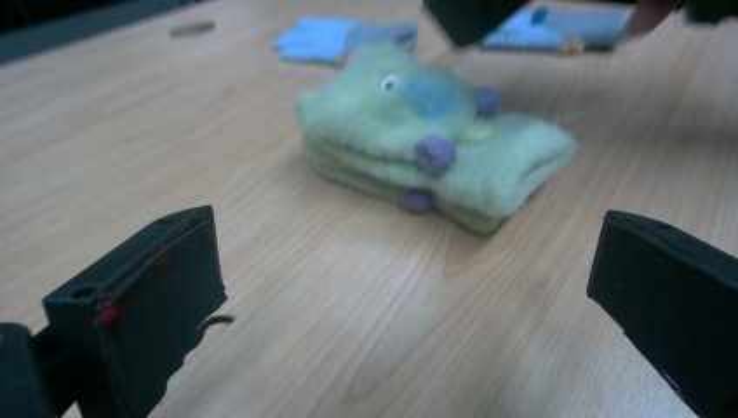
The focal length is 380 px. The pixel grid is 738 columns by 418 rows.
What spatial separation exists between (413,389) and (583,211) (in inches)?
4.44

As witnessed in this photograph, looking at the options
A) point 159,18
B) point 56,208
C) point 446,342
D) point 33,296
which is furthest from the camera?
point 159,18

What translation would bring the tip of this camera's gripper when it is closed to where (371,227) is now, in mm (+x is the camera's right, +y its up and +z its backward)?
(-9, -2, -58)

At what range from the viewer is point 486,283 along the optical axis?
0.145 metres

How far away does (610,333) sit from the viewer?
0.418ft

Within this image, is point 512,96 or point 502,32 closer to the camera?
point 512,96

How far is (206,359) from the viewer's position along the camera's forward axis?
5.12 inches

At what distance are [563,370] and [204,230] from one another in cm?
11.5

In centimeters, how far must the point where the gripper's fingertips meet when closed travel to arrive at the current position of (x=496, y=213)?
5.1

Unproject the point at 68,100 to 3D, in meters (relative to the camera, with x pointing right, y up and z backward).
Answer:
(-0.237, 0.086, -0.297)

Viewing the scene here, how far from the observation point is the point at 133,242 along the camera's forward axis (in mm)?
70

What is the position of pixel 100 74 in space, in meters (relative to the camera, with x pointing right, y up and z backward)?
(-0.238, 0.120, -0.333)

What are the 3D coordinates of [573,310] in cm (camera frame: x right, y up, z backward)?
(7.4, -3.7, -13.4)

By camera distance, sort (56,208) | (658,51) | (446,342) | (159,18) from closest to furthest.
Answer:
1. (446,342)
2. (56,208)
3. (658,51)
4. (159,18)

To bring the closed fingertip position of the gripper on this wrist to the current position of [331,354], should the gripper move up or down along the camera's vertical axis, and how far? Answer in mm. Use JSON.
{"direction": "down", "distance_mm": 43}

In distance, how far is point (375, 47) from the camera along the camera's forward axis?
7.26 inches

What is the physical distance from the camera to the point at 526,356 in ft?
0.405

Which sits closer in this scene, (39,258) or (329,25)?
(39,258)

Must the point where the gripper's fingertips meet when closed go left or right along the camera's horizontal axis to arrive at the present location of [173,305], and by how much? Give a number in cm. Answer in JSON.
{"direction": "left", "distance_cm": 4.7}

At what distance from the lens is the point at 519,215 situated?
171 mm

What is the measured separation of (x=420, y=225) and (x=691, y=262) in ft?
0.358

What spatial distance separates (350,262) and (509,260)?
0.064 m

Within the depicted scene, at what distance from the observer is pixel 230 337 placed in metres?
0.136

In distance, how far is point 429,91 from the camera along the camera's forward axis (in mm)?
161

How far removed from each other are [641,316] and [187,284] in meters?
0.093

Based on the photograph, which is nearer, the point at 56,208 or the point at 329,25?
the point at 56,208

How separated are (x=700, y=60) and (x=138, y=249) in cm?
37.1
